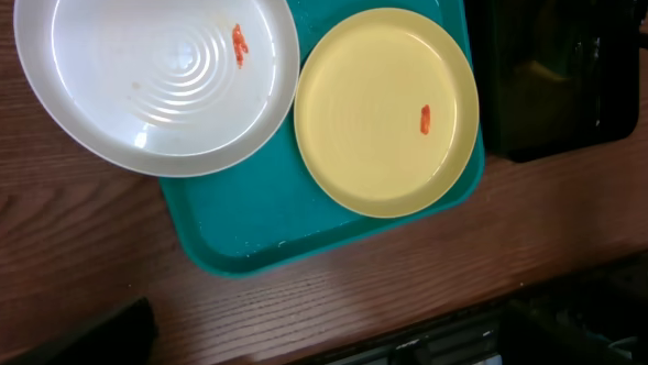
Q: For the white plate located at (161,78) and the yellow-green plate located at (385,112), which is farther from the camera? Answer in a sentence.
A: Of the white plate located at (161,78) and the yellow-green plate located at (385,112), the more distant from the viewpoint is the yellow-green plate.
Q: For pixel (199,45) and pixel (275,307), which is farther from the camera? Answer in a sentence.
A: Of pixel (199,45) and pixel (275,307), the more distant from the viewpoint is pixel (275,307).
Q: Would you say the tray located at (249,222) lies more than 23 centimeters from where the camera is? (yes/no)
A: Yes
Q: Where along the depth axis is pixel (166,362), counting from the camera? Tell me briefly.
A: Looking through the camera, pixel (166,362) is about 31.3 centimeters away.
